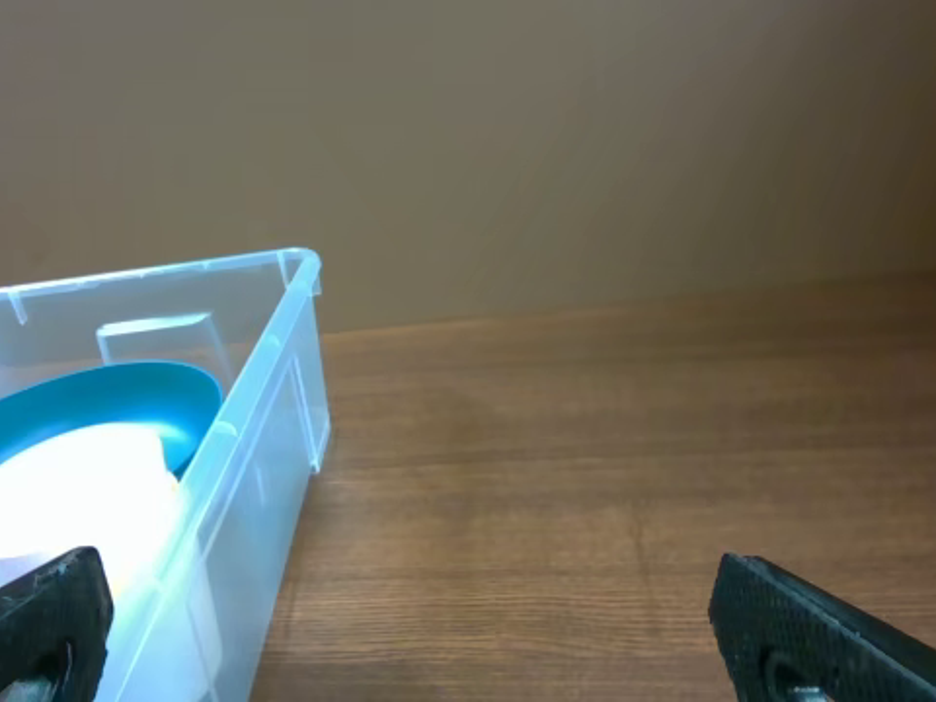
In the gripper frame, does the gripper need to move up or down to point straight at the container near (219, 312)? It's down in the gripper's frame.
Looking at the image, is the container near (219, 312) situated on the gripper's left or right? Left, judging by the image.
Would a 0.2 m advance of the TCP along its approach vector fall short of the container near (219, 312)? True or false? true
